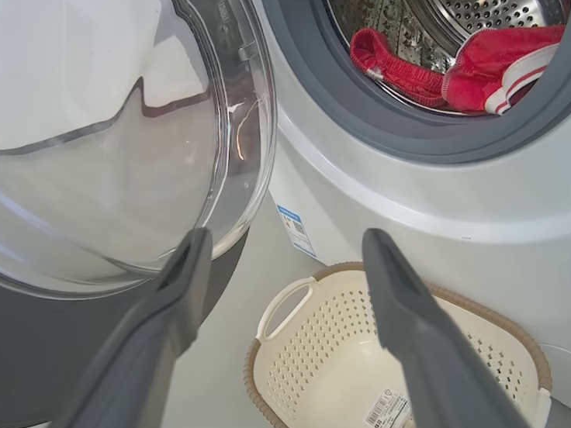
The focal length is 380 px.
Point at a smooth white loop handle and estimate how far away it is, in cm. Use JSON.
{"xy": [308, 281], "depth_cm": 47.4}
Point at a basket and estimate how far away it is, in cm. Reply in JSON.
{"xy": [325, 384], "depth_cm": 49.8}
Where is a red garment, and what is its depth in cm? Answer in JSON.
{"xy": [504, 55], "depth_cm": 31.8}
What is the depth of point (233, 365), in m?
0.559
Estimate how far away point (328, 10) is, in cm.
42.6
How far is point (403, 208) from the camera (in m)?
0.416
